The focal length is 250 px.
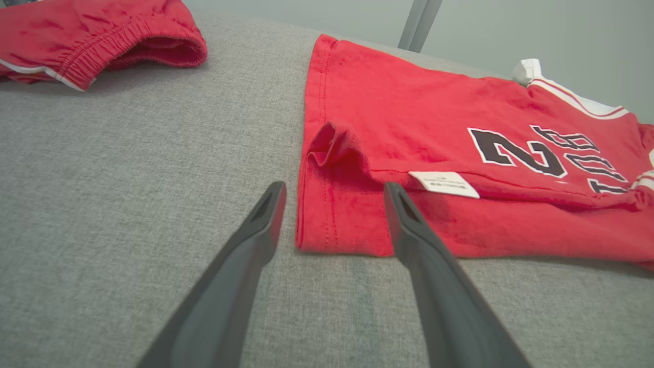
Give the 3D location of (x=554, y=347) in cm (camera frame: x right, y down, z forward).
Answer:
(11.8, 8.9, 12.1)

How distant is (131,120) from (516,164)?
28.7cm

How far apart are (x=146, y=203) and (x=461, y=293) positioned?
148mm

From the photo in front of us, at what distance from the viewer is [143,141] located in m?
0.155

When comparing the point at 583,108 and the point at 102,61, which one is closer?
the point at 102,61

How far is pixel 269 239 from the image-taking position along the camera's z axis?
8.2 centimetres

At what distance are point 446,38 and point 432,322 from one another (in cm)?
77.0

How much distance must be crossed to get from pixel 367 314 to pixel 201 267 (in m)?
0.082

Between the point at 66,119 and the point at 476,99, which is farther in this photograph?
the point at 476,99

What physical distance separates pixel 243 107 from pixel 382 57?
0.159m

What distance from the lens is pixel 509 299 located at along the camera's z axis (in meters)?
0.132

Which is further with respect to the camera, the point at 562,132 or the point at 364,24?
the point at 364,24

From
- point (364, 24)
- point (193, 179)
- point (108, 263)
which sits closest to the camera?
point (108, 263)

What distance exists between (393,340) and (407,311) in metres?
0.015

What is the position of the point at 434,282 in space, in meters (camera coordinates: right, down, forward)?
(0.029, 0.029, 0.067)

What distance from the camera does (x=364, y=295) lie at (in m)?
0.123

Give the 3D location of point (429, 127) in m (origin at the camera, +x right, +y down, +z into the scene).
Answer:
(0.088, -0.042, 0.211)

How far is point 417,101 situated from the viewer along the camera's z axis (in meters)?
0.235

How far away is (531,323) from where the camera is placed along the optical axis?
0.126 metres

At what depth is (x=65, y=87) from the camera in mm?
177

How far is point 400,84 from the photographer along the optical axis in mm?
247

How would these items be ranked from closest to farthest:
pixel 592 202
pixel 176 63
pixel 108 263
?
pixel 108 263, pixel 592 202, pixel 176 63

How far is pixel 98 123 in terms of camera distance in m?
0.159
